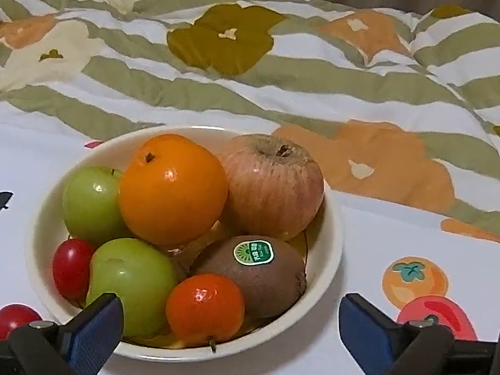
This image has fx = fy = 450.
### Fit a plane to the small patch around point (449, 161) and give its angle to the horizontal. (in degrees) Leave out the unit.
7

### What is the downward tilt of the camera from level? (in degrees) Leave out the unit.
42

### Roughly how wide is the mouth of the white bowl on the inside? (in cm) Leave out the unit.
18.8

